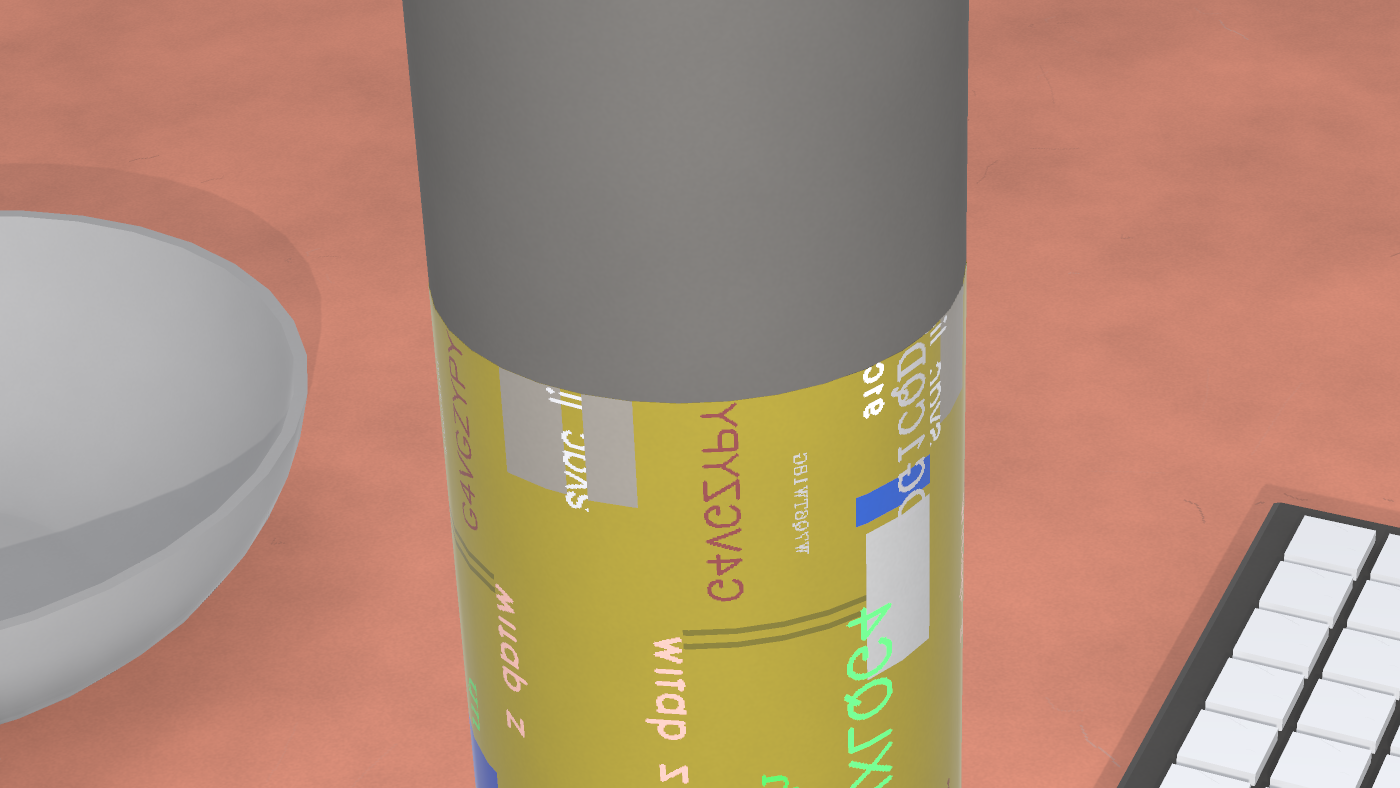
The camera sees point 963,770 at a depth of 63.7 cm.
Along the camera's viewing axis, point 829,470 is 48.0 cm out.
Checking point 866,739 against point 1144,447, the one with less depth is point 866,739.
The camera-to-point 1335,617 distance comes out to 65.1 cm.
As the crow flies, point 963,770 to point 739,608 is 16.2 cm.
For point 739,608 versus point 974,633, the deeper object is point 974,633.
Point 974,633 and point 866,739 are 16.8 cm apart.
